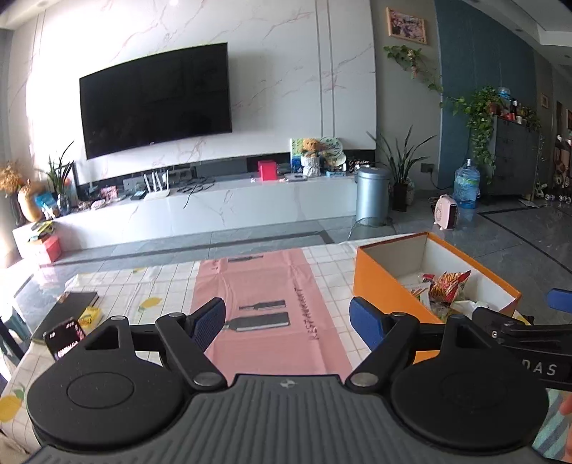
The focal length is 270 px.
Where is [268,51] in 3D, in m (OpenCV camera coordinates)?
(-0.140, -1.426, 1.652)

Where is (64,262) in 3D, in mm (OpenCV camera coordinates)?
(-1781, 187, 1570)

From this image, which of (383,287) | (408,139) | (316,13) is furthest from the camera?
(408,139)

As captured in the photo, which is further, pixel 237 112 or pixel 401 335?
pixel 237 112

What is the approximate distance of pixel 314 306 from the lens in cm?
54.5

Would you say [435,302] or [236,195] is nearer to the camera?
[435,302]

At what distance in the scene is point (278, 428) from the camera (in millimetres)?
44

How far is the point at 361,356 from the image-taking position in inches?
16.33

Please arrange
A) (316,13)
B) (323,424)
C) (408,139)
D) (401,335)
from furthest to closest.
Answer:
1. (408,139)
2. (316,13)
3. (401,335)
4. (323,424)

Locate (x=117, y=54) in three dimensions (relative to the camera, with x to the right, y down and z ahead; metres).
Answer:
(-1.354, -1.475, 1.407)

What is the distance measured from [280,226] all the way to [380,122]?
1.269m

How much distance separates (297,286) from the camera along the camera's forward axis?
24.08 inches

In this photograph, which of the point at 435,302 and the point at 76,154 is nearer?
the point at 435,302

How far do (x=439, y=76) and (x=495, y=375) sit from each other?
285.2cm

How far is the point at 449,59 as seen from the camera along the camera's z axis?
5.954 ft

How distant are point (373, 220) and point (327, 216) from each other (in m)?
0.363

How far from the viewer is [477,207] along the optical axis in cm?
221.7

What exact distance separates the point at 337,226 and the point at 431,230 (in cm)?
73.4

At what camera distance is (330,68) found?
5.861ft

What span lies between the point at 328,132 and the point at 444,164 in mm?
1318

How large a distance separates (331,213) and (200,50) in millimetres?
1608

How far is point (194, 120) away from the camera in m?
1.710

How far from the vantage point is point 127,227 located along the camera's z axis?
177.1cm
